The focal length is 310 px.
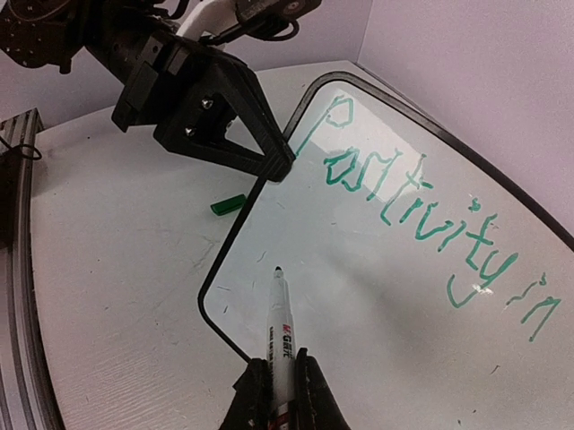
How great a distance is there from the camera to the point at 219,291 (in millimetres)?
232

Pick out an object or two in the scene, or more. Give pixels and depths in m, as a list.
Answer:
- counter (108, 269): 0.292 m
- whiteboard (386, 296): 0.166 m
- marker (282, 330): 0.103 m

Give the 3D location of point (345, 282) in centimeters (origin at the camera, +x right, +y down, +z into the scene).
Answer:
(3.9, 3.9, 17.8)

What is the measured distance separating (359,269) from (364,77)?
0.595m

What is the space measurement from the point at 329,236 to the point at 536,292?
12.5 centimetres

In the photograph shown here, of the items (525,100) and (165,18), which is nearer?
(165,18)

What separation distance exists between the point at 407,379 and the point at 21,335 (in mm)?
347

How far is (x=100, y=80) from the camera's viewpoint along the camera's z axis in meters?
0.452

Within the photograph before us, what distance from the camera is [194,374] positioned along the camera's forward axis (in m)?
0.240

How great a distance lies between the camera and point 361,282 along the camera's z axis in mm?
173

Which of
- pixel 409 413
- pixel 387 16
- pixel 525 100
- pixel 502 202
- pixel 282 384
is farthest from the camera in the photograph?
pixel 387 16

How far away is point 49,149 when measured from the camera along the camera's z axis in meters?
0.400

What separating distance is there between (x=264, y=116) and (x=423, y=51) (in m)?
0.572

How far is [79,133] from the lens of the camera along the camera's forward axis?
1.403 feet

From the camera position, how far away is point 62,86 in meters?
0.414

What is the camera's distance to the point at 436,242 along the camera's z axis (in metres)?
0.148

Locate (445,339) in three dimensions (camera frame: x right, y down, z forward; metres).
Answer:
(0.095, 0.071, 0.151)
